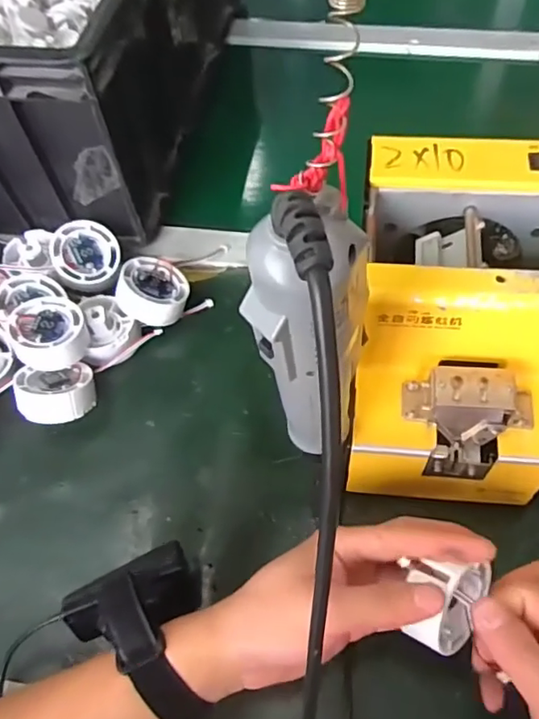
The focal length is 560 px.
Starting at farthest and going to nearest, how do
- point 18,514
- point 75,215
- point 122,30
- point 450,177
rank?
point 75,215 → point 122,30 → point 18,514 → point 450,177

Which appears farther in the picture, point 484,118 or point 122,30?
point 484,118

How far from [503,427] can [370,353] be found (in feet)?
0.29

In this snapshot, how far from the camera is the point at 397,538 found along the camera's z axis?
0.27m

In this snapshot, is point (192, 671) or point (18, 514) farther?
point (18, 514)

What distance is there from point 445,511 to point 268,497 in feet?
0.40

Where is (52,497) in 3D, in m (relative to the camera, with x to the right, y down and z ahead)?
(-0.152, 0.099, 0.390)

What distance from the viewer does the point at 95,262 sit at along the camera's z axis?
0.49 metres

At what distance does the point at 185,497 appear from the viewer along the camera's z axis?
38.4cm

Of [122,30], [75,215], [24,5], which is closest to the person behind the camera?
[122,30]

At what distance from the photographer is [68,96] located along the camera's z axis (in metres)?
0.41

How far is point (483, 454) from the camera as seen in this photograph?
12.42 inches

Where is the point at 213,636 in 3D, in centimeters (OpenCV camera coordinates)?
(-2.8, 14.1, 26.9)

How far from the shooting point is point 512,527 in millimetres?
360

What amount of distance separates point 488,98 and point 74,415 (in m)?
0.97

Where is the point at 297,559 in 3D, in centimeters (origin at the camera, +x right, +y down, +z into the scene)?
(1.5, 10.4, 27.8)

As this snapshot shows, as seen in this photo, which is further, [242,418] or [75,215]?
[75,215]

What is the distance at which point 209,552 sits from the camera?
0.36 metres

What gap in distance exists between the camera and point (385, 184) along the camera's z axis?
0.33 meters

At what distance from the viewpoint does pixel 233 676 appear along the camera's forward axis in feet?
0.90

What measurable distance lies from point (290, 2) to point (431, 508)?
0.98 metres

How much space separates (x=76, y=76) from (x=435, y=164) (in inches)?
9.44

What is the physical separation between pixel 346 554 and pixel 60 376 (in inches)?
10.23
